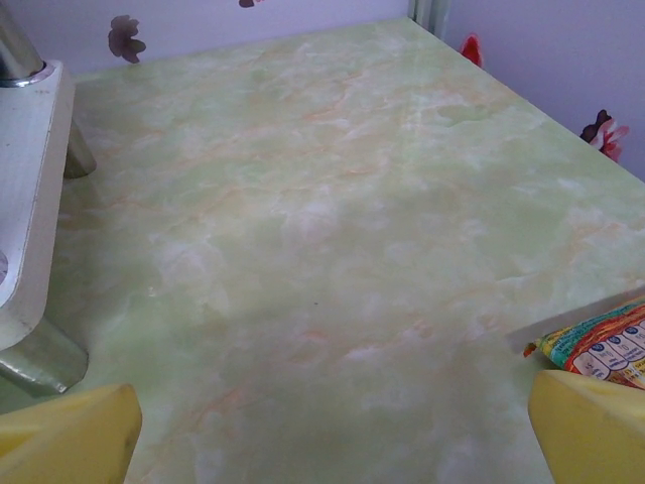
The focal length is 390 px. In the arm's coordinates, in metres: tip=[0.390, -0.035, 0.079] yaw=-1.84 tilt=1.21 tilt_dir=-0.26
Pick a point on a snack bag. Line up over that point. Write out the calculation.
Snack bag: at (600, 344)
Going straight down, the gripper lands at: (338, 473)
Gap right in the image ~ 0.101 m
Gap up in the image ~ 0.035 m
Image right, in the arm's axes = (cos(yaw), sin(yaw)) = (cos(-1.84), sin(-1.84)) = (-0.266, -0.964)
Image up, in the arm's axes = (-sin(yaw), cos(yaw)) = (0.964, -0.266)
Move = gap right * image right + gap up * image up = 0.101 * (-0.266, -0.964) + 0.035 * (0.964, -0.266) = (0.007, -0.107) m
New position = tip + move = (0.390, -0.035) + (0.007, -0.107) = (0.397, -0.142) m
Distance to move = sqrt(0.007**2 + (-0.107)**2) = 0.107 m
Lined up before the move (within 0.02 m)? 0.107 >= 0.02, so no
